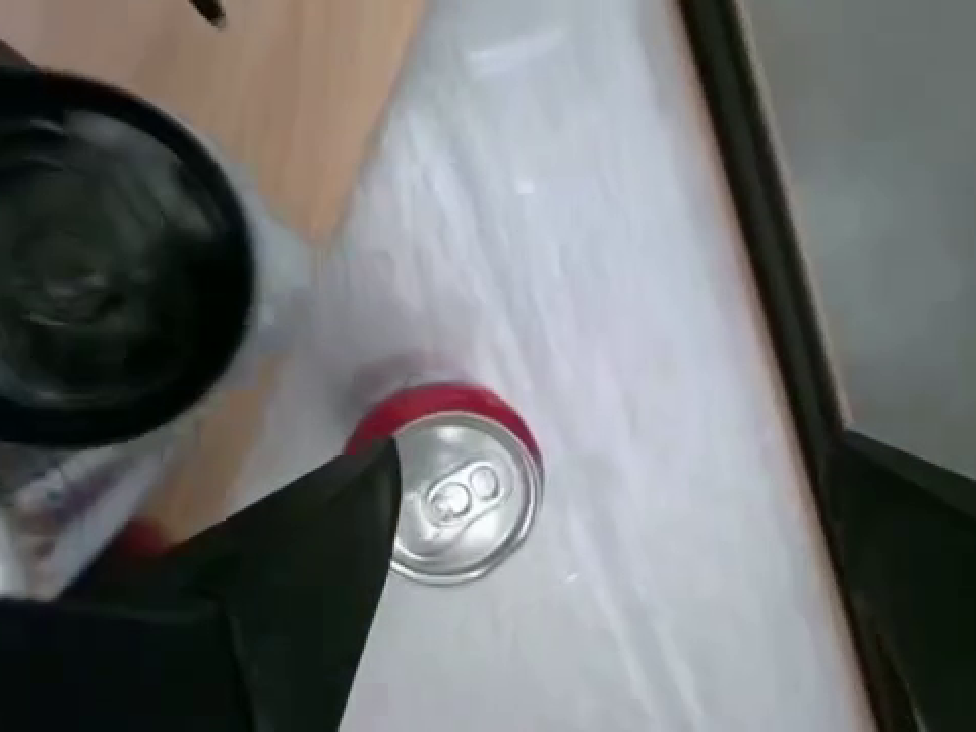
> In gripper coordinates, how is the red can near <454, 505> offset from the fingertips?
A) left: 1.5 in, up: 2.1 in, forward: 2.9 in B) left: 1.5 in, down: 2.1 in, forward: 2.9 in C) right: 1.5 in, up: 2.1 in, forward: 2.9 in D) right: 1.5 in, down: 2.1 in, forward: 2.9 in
B
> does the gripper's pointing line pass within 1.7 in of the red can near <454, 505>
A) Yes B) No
B
